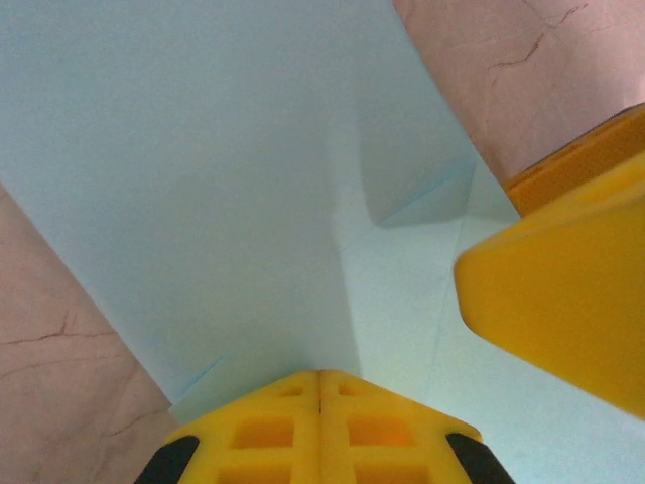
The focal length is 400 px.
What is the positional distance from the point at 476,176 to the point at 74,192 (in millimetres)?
101

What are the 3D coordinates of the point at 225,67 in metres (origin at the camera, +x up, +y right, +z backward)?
(0.037, -0.019, -0.082)

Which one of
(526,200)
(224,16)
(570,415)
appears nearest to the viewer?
(224,16)

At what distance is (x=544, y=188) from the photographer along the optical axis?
0.330ft

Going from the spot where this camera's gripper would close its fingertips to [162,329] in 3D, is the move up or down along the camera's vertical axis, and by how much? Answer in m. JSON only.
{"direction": "up", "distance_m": 0.018}

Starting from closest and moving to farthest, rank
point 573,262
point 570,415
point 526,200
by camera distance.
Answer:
point 573,262
point 526,200
point 570,415

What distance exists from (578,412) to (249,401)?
0.131 m

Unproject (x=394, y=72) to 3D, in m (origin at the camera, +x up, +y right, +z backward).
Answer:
(0.044, 0.020, -0.102)

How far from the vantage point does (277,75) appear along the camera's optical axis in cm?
8.7

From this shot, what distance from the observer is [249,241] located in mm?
85

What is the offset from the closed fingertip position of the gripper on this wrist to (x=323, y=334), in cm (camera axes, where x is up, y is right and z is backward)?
(1.4, 0.1, -0.2)

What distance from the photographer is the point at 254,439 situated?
0.073 meters

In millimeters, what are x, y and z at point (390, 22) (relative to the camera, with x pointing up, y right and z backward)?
(56, 19, -100)

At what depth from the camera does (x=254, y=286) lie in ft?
0.283

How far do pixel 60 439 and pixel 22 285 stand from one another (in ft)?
0.096

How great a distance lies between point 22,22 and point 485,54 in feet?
0.370

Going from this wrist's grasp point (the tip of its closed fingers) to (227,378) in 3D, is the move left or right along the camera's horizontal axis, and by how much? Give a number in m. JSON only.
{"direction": "left", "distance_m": 0.020}

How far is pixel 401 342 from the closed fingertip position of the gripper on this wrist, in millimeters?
26

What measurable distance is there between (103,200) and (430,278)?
0.266 ft

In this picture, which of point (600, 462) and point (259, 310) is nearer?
point (259, 310)

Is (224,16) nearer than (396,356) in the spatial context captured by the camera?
Yes

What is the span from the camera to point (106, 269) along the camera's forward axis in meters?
0.074

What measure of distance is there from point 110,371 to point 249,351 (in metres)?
0.027

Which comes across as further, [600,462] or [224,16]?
[600,462]

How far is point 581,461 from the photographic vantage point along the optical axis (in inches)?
5.62

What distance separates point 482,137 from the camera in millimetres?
117

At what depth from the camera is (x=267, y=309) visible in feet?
0.288
